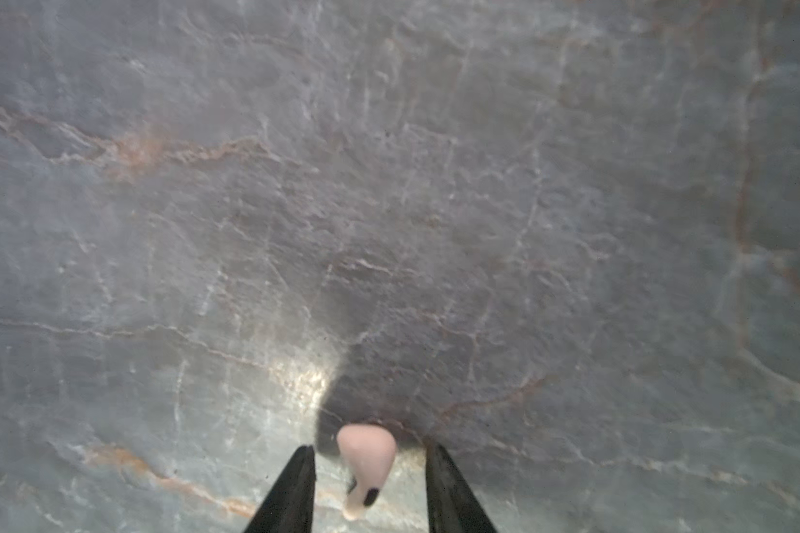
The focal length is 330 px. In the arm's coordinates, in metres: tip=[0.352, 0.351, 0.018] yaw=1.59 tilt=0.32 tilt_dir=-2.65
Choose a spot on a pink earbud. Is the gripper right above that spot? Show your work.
Pink earbud: at (365, 441)
Where the gripper would land: (368, 467)
Offset right in the picture ≈ -0.001 m
Offset up in the picture ≈ 0.008 m
Picture right, in the arm's axes = (cos(yaw), sin(yaw)) = (cos(1.59), sin(1.59)) = (-0.019, 1.000)
Picture up, in the arm's axes = (-sin(yaw), cos(yaw)) = (-1.000, -0.019)
Move = offset right × picture right + offset up × picture up = -0.001 × (-0.019, 1.000) + 0.008 × (-1.000, -0.019) = (-0.008, -0.001) m
Target = tip + move = (0.352, 0.351) + (-0.008, -0.001) = (0.344, 0.350) m
Length of the move = √((-0.008)² + (-0.001)²) = 0.008 m
Lined up (within 0.02 m)? 0.008 < 0.02, so yes
